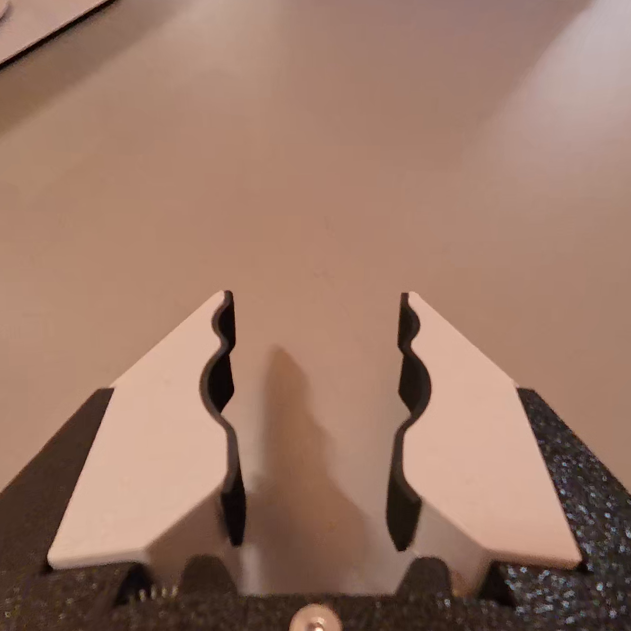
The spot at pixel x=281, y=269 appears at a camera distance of 20.5 centimeters.
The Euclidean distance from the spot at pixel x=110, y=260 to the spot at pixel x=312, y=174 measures 11.3 centimeters.
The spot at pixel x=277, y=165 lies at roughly 24.1 centimeters from the camera.
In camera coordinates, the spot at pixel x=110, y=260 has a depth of 21.7 centimeters.
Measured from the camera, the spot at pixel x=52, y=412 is 17.7 centimeters away.
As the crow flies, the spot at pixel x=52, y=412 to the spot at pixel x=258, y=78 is 23.1 centimeters.
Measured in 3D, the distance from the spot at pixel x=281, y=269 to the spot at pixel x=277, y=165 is 7.1 centimeters.
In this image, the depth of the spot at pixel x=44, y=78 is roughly 30.5 centimeters.
